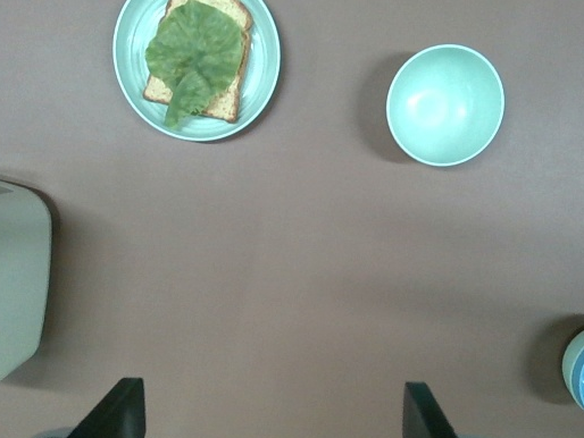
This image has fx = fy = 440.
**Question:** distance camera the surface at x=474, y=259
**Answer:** In this image, the depth of the surface at x=474, y=259 is roughly 58.5 cm.

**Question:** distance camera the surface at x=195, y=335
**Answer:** In this image, the depth of the surface at x=195, y=335 is roughly 61.3 cm.

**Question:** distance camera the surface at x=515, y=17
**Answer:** In this image, the depth of the surface at x=515, y=17 is roughly 54.1 cm.

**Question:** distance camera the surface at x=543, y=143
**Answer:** In this image, the depth of the surface at x=543, y=143 is roughly 56.1 cm.

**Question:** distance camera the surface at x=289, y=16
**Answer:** In this image, the depth of the surface at x=289, y=16 is roughly 54.9 cm.

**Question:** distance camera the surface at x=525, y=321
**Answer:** In this image, the depth of the surface at x=525, y=321 is roughly 59.5 cm.

